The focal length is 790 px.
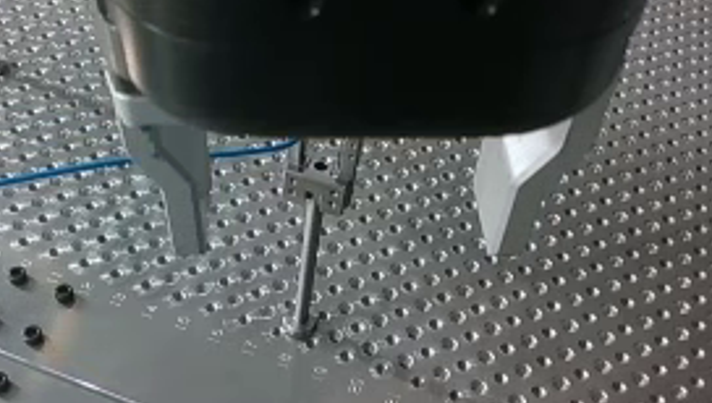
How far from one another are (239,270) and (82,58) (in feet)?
0.76

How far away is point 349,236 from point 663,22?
0.39 m

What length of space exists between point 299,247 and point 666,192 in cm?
25.6

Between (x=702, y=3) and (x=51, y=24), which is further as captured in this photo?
(x=702, y=3)

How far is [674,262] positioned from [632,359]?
87 millimetres

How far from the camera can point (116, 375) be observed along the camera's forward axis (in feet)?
1.33

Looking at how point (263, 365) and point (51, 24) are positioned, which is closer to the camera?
point (263, 365)

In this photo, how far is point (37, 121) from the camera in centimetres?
52.6

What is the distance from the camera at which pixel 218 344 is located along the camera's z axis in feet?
1.40

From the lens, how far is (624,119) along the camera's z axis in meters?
0.61

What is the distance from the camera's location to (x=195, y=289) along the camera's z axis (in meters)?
0.45

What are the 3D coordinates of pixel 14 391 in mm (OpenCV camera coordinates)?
(-172, 96, 391)

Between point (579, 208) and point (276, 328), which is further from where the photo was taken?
point (579, 208)

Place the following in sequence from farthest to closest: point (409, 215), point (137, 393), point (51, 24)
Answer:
1. point (51, 24)
2. point (409, 215)
3. point (137, 393)

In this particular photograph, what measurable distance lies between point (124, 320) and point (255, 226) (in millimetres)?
101

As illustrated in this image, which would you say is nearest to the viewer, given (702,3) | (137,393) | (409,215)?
(137,393)

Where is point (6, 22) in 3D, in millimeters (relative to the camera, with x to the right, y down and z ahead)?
(-272, -140, 598)

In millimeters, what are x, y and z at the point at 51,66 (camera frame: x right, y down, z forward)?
(-224, -99, 568)

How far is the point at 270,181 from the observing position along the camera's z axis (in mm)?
516

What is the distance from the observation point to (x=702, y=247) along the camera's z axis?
52.7cm

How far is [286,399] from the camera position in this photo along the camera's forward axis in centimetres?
41.0

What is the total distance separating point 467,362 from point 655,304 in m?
0.13

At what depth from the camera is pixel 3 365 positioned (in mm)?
400
